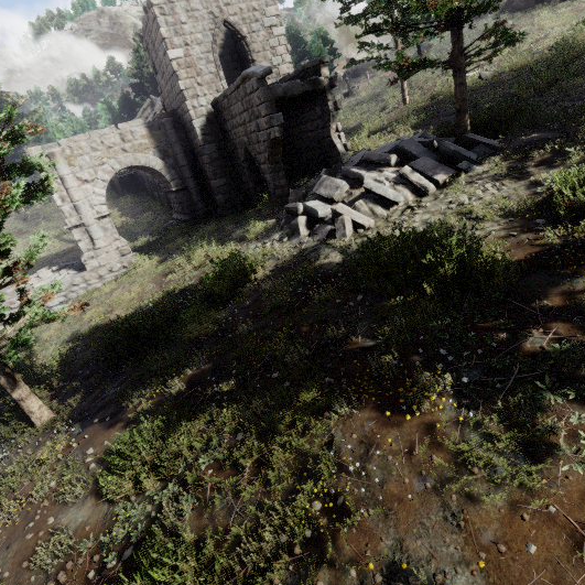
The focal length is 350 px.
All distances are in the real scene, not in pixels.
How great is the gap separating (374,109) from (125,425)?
79.2 feet

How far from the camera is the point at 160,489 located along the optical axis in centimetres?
470

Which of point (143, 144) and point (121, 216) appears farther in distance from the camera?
point (121, 216)

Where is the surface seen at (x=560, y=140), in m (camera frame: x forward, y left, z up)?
(8.41, -6.27, 3.60)

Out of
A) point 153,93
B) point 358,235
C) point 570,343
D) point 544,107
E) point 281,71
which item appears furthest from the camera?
point 153,93

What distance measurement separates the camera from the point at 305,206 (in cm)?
1063

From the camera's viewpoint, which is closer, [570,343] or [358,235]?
[570,343]

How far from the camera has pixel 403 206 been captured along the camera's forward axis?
8926 millimetres

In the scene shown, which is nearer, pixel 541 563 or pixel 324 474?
pixel 541 563

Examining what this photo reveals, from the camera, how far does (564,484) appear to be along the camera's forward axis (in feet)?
9.88

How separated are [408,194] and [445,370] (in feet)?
20.2

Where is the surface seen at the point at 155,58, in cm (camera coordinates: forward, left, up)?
(1729, 700, 1198)

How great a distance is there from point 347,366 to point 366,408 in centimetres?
86

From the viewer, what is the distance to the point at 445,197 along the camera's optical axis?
8.39m

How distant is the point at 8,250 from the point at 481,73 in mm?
21228

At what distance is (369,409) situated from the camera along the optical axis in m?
4.18

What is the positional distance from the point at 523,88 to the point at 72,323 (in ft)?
64.2

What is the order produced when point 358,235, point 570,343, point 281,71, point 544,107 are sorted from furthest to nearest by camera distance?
point 281,71 → point 544,107 → point 358,235 → point 570,343

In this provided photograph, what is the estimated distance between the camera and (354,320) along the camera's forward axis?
19.6ft

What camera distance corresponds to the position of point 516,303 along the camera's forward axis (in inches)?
185

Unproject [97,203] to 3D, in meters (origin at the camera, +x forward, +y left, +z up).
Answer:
(17.21, 9.85, 4.54)

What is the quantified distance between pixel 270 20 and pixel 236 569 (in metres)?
20.6

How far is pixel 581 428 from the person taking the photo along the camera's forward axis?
3304 mm
